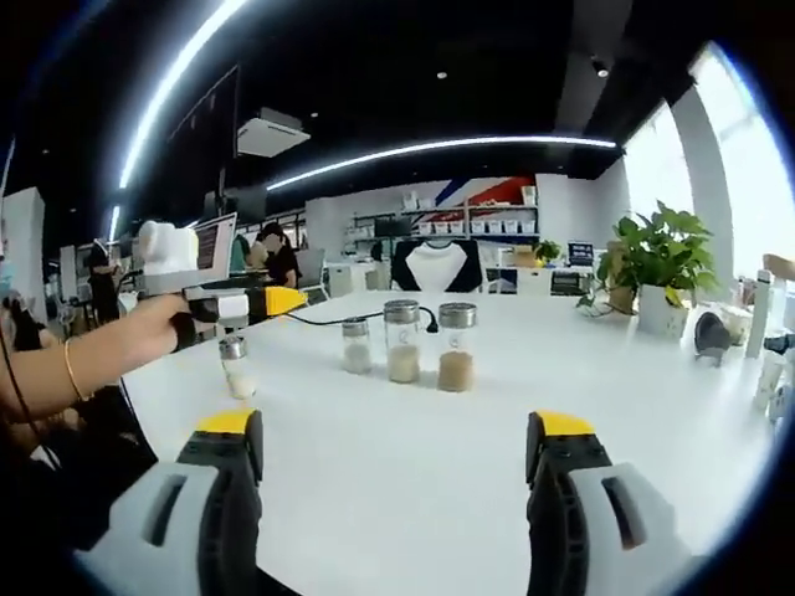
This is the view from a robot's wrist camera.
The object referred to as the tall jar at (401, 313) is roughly 5 in long.
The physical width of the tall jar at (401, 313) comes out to 2 in.
